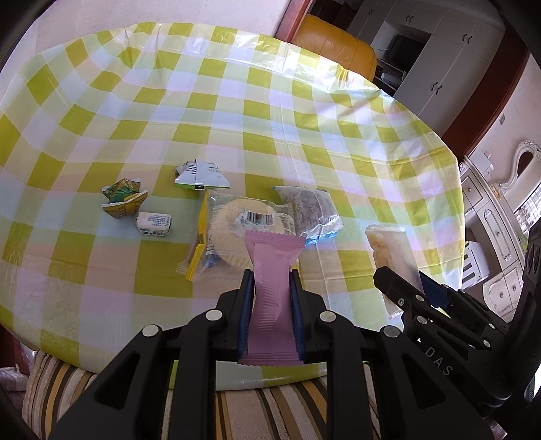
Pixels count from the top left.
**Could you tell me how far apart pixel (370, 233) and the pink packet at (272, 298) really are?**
108 millimeters.

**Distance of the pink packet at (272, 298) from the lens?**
100 millimeters.

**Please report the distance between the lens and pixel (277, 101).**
407 millimeters.

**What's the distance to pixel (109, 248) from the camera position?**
160 millimeters.

